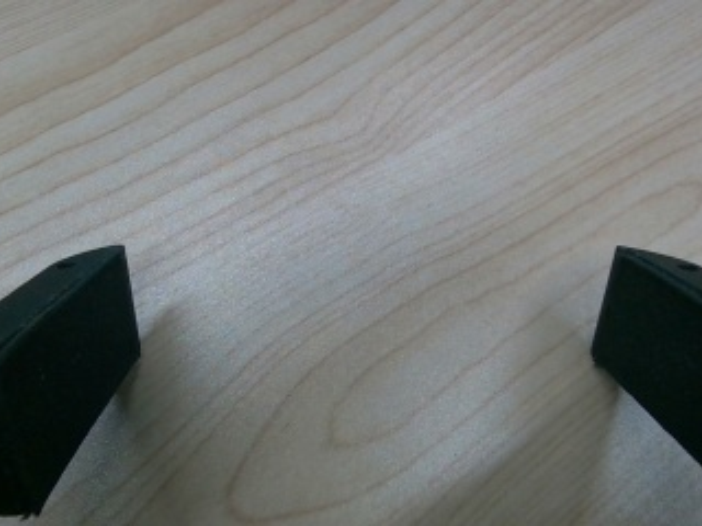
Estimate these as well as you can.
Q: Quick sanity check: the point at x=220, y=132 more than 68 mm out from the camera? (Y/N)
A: Y
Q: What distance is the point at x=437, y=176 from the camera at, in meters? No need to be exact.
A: approx. 0.11 m
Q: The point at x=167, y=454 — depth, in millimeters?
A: approx. 85 mm
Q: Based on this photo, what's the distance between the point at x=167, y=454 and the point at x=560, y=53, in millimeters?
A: approx. 137 mm
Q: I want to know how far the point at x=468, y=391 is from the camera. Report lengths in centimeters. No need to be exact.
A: approx. 9 cm
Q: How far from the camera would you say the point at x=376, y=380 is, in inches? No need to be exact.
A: approx. 4 in
